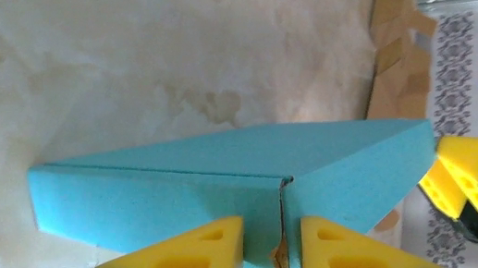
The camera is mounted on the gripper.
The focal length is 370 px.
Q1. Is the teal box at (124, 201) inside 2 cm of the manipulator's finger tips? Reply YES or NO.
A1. NO

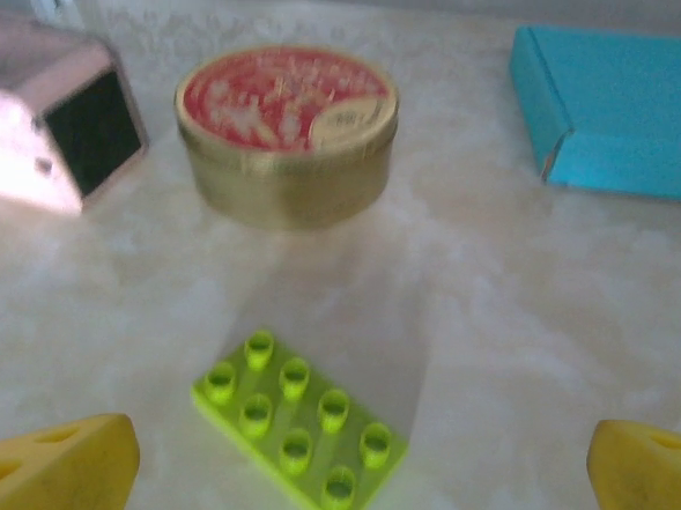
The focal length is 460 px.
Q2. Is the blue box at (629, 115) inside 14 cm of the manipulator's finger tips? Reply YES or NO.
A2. NO

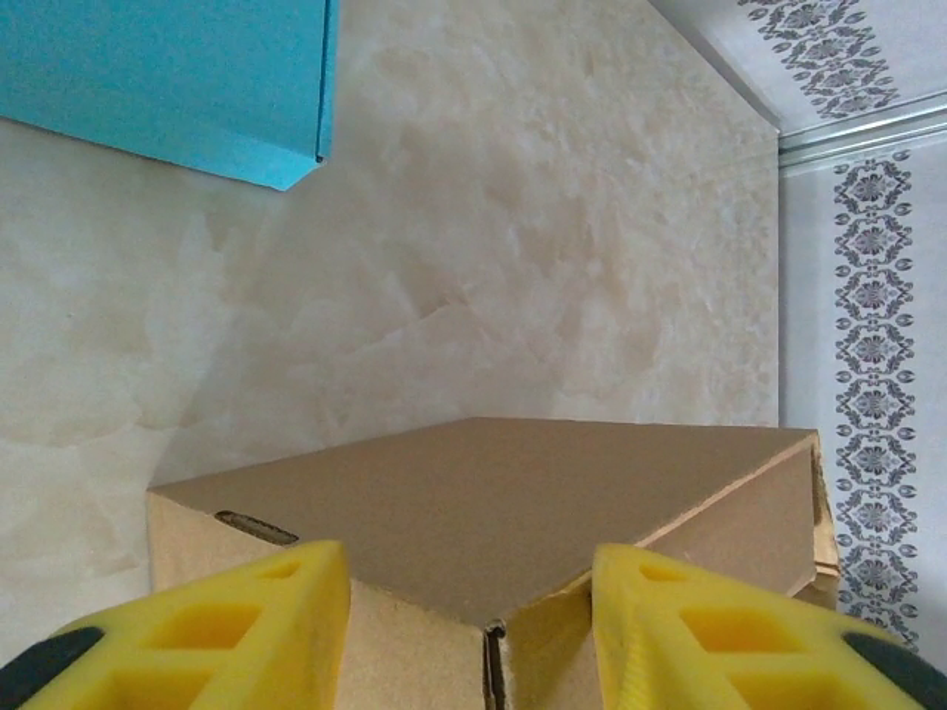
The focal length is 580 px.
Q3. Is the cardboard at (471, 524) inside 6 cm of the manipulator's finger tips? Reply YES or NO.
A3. YES

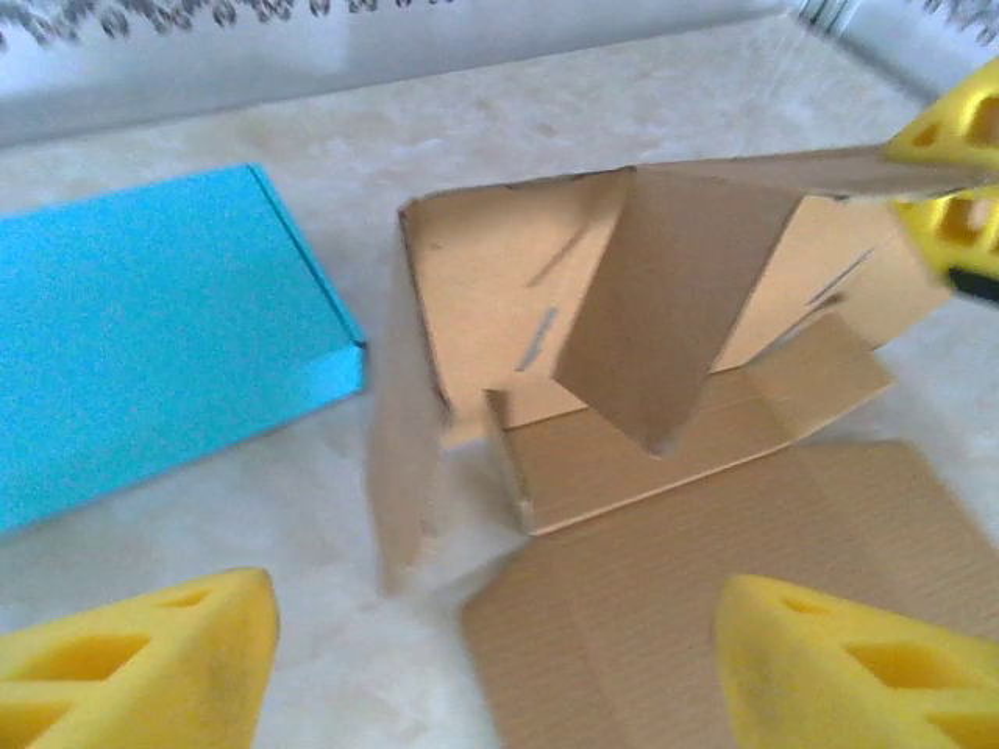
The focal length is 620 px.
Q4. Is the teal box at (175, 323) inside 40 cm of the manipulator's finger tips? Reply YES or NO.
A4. YES

